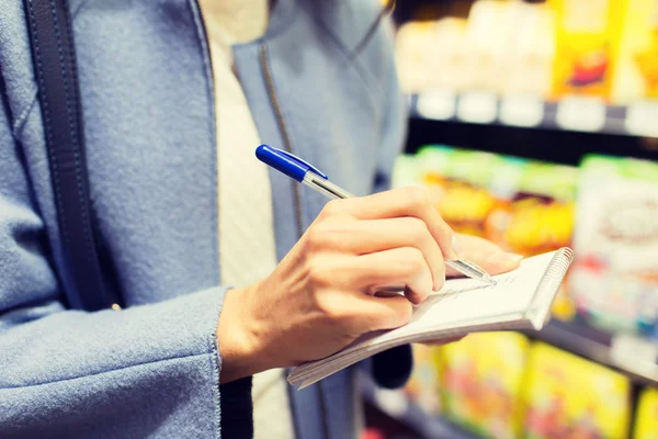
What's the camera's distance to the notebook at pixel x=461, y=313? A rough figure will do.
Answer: approximately 34 cm
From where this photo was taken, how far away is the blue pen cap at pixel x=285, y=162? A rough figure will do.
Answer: approximately 37 cm
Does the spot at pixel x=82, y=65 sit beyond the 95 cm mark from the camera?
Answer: nope
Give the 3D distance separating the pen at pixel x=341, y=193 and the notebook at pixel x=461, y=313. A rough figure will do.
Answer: approximately 9 cm
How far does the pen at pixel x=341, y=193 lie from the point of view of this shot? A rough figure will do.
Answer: approximately 37 cm
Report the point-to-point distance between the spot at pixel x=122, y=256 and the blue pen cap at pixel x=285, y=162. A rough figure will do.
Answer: approximately 12 cm
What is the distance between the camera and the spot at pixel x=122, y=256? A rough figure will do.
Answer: approximately 43 cm
